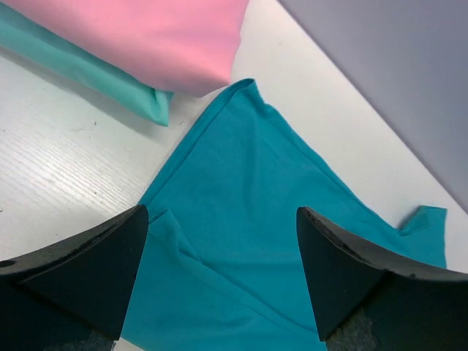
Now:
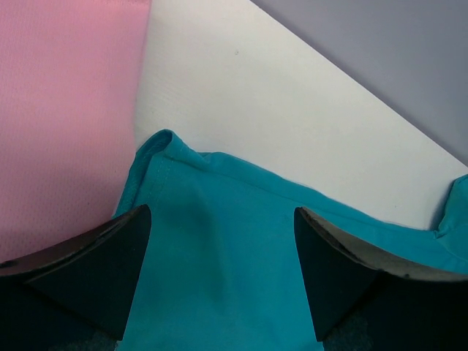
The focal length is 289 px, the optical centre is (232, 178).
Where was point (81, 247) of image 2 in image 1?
on the gripper
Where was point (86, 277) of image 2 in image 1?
on the gripper
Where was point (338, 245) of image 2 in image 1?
on the gripper
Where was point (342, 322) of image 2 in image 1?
on the gripper
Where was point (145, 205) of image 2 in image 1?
on the gripper
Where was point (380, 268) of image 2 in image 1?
on the gripper
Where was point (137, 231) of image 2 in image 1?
on the gripper
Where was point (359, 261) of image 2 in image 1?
on the gripper
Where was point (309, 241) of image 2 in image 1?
on the gripper
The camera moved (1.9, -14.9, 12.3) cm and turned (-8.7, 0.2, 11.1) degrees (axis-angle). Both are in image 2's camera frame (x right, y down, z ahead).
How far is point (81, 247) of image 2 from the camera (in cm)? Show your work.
In image 1: it moves with the camera, so can't triangulate
Depth by eye ≈ 8.9 cm
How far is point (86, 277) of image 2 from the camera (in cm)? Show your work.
In image 1: it moves with the camera, so can't triangulate
Depth by eye ≈ 8.5 cm
